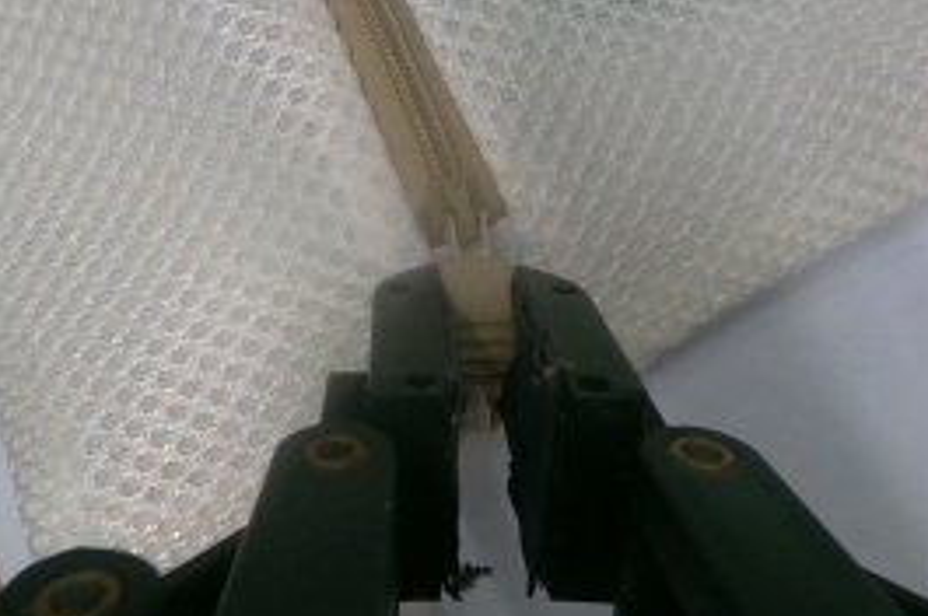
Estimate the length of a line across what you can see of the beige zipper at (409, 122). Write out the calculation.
Real span ~ 1.3 cm
Endpoints: (383, 132), (455, 105)
Apparent span = sqrt((455 - 383)**2 + (132 - 105)**2) = 77 px
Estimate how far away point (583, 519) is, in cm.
7.7
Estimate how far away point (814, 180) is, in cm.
13.0
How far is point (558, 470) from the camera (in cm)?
7.6
